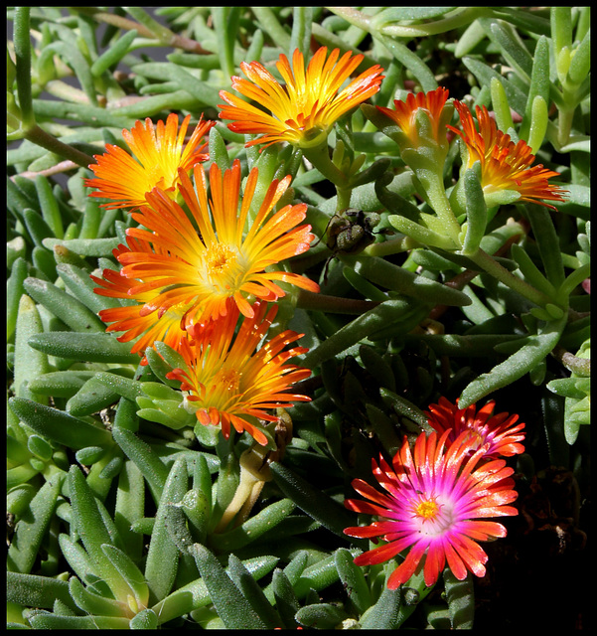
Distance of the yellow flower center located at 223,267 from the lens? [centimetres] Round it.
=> About 27 centimetres.
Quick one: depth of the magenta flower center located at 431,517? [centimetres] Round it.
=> About 26 centimetres.
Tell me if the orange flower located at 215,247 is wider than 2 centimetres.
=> Yes.
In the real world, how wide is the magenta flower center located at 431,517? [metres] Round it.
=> About 0.01 metres.
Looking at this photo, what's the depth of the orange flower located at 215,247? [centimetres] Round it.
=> About 27 centimetres.
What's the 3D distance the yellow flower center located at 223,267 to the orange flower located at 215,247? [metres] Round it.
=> About 0.01 metres.
